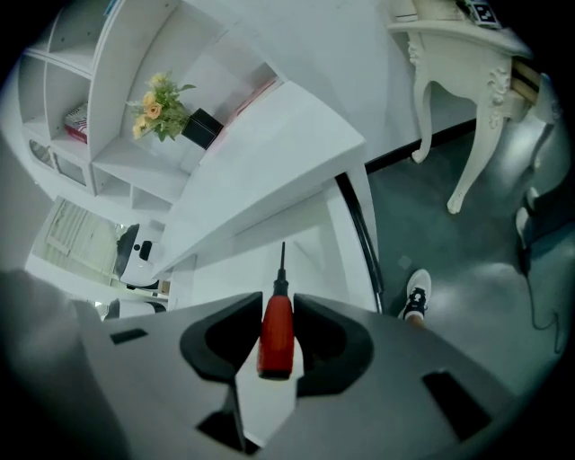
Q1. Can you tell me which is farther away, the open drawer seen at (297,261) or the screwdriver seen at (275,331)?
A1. The open drawer.

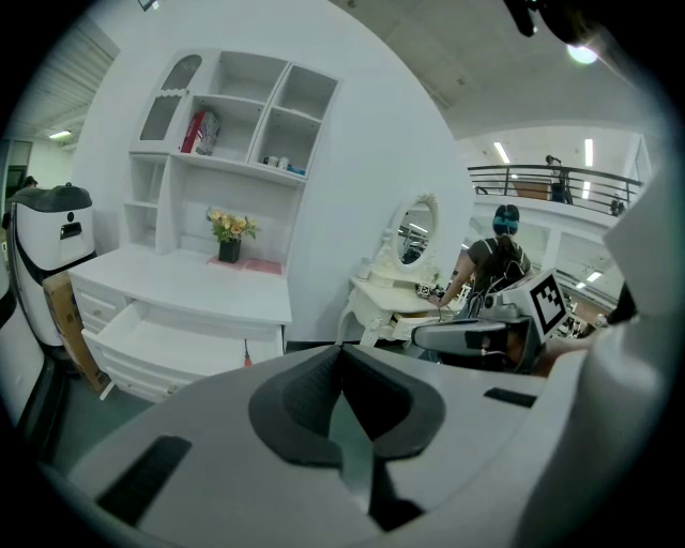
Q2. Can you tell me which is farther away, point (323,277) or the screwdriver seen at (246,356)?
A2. Point (323,277).

